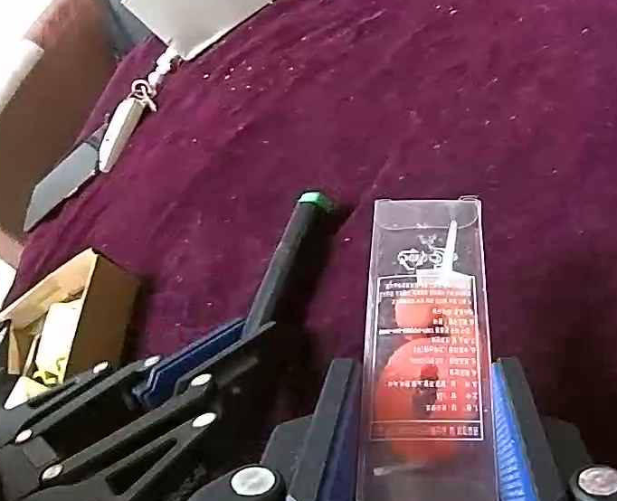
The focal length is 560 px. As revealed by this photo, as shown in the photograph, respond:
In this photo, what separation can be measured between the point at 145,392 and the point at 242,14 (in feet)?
1.26

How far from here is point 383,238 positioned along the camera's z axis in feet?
0.46

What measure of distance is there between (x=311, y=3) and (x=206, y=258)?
227mm

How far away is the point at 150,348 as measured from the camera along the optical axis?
305 millimetres

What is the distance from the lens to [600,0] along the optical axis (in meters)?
0.20

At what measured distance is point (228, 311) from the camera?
0.885ft

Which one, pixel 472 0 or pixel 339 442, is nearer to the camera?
pixel 339 442

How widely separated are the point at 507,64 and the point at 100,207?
39.1 cm

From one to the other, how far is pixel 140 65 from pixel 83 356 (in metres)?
0.49

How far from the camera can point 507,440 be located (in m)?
0.09

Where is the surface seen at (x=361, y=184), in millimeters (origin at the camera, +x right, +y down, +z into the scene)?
(23, -30, 248)

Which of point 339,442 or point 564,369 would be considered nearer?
point 339,442

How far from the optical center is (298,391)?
0.692ft

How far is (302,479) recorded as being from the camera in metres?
0.08

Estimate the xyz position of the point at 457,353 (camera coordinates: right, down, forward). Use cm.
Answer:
(3.1, 2.2, 11.5)

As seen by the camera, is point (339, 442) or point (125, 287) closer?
point (339, 442)

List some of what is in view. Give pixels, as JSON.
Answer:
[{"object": "clear plastic packet", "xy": [428, 278]}]

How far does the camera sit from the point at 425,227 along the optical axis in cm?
13.9
